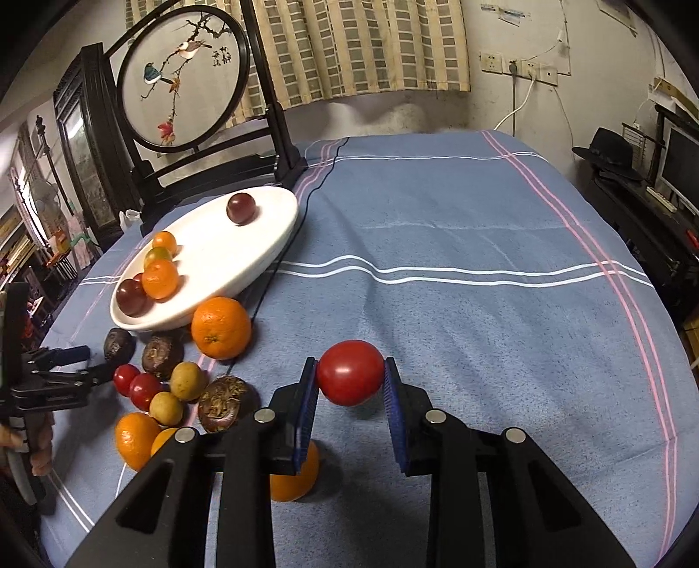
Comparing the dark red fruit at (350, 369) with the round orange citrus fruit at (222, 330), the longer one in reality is the round orange citrus fruit.
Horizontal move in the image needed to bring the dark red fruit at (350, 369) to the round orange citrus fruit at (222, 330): left.
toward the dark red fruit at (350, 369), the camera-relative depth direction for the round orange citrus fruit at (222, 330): closer
